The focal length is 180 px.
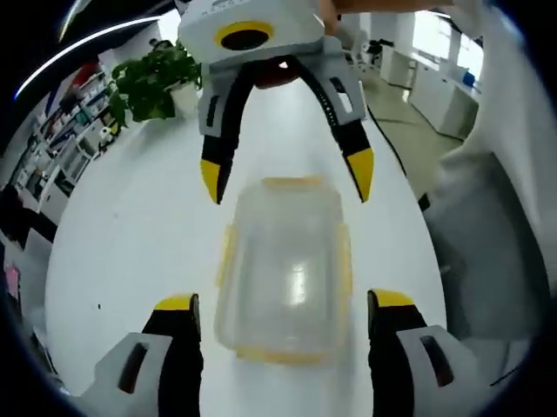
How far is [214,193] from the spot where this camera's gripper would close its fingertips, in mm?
101

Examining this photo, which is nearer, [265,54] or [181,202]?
[265,54]

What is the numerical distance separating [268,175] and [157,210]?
0.21 m

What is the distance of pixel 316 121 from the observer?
38.1 centimetres

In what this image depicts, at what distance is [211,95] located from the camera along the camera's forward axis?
0.382 feet

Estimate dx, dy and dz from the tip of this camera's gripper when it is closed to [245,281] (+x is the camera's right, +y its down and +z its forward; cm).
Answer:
(-4.3, 3.9, 8.8)

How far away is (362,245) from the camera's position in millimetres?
225

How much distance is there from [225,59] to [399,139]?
2032 mm

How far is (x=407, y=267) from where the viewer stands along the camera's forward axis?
0.20 metres

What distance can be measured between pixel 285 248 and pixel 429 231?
0.24 m

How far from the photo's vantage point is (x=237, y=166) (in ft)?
1.04

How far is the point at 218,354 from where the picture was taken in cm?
16.2

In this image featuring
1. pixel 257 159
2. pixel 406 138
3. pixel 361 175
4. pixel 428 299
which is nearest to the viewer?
pixel 361 175

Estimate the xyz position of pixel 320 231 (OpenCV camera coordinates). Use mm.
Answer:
(50, 30, 241)

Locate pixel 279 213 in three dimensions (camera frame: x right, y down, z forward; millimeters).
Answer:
(-5, 6, 260)

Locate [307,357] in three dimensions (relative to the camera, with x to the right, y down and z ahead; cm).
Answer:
(2.8, 16.8, 15.7)

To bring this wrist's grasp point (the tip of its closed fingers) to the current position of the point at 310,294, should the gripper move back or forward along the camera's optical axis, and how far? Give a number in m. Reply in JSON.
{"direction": "forward", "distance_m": 0.075}

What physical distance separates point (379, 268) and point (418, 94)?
3105 millimetres

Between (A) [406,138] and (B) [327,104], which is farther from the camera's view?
(A) [406,138]

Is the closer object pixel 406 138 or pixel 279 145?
pixel 279 145

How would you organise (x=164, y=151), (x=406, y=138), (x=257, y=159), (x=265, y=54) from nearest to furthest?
(x=265, y=54)
(x=257, y=159)
(x=164, y=151)
(x=406, y=138)

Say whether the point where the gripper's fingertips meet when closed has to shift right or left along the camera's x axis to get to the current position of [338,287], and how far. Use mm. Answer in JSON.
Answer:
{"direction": "right", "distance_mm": 69}

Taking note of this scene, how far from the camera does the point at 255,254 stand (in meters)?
0.23

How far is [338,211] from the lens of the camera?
255mm

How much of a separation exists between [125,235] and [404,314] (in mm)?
415

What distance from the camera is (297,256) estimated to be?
8.88 inches
